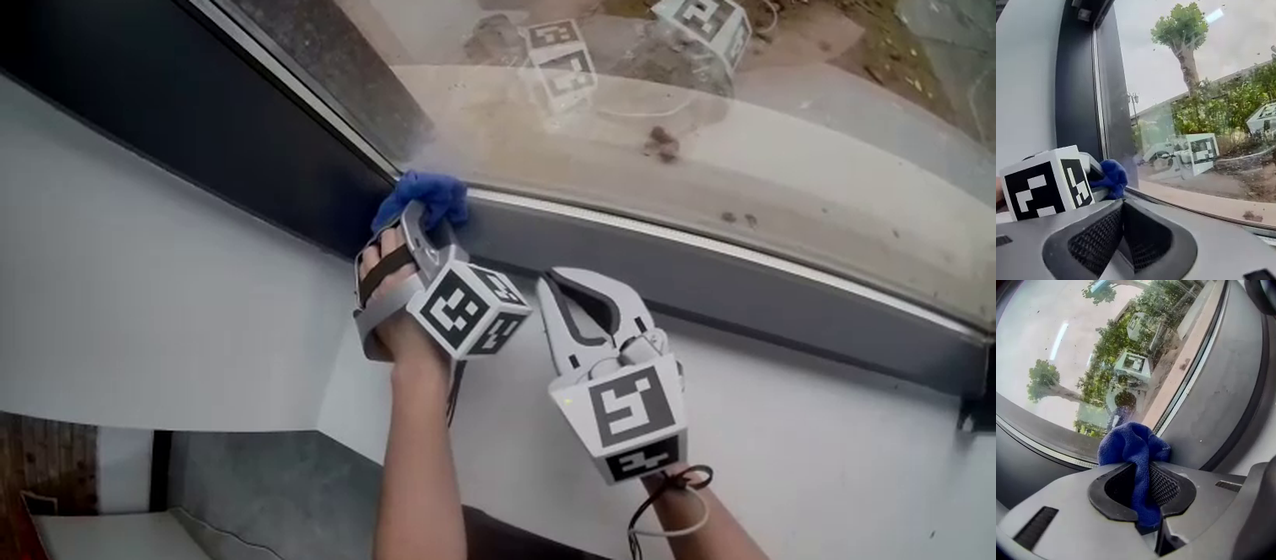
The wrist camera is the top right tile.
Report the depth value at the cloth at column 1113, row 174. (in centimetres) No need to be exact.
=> 23
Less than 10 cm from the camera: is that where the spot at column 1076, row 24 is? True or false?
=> False.
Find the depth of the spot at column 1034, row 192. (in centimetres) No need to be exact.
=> 8
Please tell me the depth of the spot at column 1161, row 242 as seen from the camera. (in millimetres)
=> 63
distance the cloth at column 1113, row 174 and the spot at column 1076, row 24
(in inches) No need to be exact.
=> 20
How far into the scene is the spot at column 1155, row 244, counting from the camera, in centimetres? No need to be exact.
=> 7
